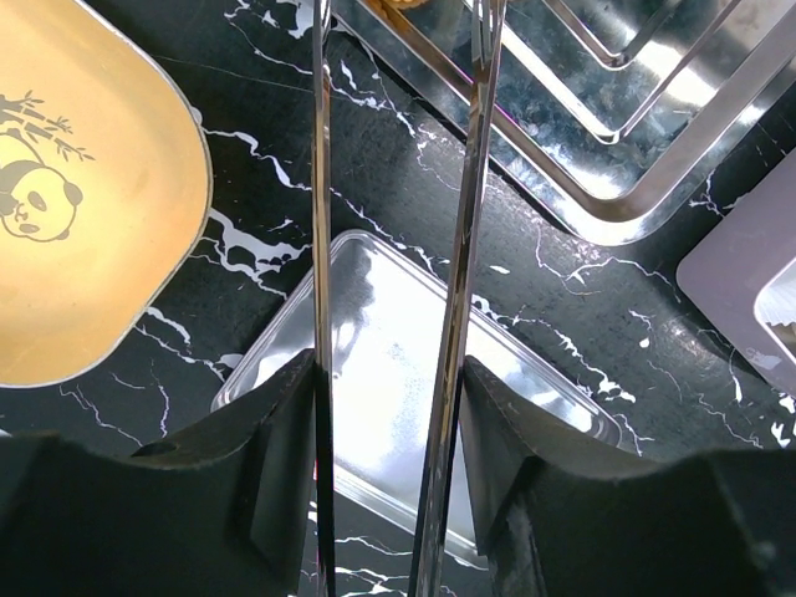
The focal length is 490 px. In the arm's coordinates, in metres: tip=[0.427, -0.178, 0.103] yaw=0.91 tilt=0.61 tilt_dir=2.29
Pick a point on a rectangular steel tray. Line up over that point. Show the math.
Rectangular steel tray: at (388, 304)
Where the gripper would land: (372, 295)
Offset right in the image ≈ 0.009 m
Offset up in the image ≈ -0.005 m
Image right, in the arm's axes = (cos(yaw), sin(yaw)) = (cos(0.91), sin(0.91)) = (0.614, 0.790)
Image up, in the arm's axes = (-sin(yaw), cos(yaw)) = (-0.790, 0.614)
Move = offset right × image right + offset up × image up = 0.009 × (0.614, 0.790) + (-0.005) × (-0.790, 0.614) = (0.009, 0.004) m
Target = tip + move = (0.427, -0.178) + (0.009, 0.004) = (0.436, -0.174) m
Length of the move = √(0.009² + 0.004²) = 0.010 m
Lined up before moving (within 0.02 m)? 0.010 < 0.02, so yes
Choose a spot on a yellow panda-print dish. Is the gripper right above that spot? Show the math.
Yellow panda-print dish: at (106, 179)
Where the gripper would land: (372, 295)
Offset right in the image ≈ -0.111 m
Offset up in the image ≈ 0.053 m
Image right, in the arm's axes = (cos(yaw), sin(yaw)) = (cos(0.91), sin(0.91)) = (0.614, 0.790)
Image up, in the arm's axes = (-sin(yaw), cos(yaw)) = (-0.790, 0.614)
Move = offset right × image right + offset up × image up = -0.111 × (0.614, 0.790) + 0.053 × (-0.790, 0.614) = (-0.110, -0.055) m
Target = tip + move = (0.427, -0.178) + (-0.110, -0.055) = (0.317, -0.233) m
Length of the move = √((-0.110)² + (-0.055)²) = 0.123 m
Lined up (within 0.02 m)? 0.123 ≥ 0.02, so no
